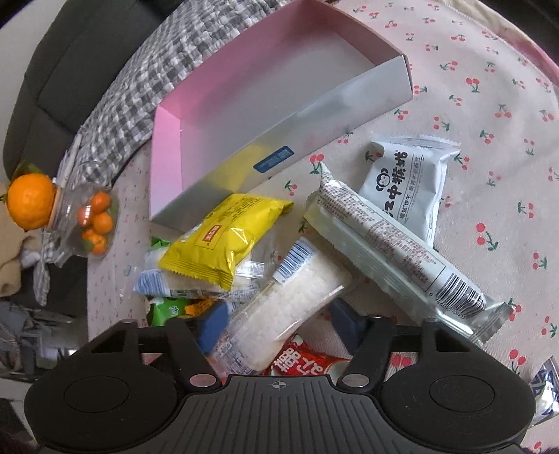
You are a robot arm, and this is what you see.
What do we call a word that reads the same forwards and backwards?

It is called a palindrome.

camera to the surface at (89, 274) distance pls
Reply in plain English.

About 43.2 cm from the camera.

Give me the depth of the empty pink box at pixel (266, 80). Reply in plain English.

The camera is 25.4 cm from the empty pink box at pixel (266, 80).

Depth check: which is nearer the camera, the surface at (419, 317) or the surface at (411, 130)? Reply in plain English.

Should be the surface at (419, 317).

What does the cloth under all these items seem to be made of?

It seems to be made of woven fabric with a small floral print.

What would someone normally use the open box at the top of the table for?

Storing or carrying things

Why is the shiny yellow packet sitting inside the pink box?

The yellow packet isn't inside the box; it's lying outside, in front of it.

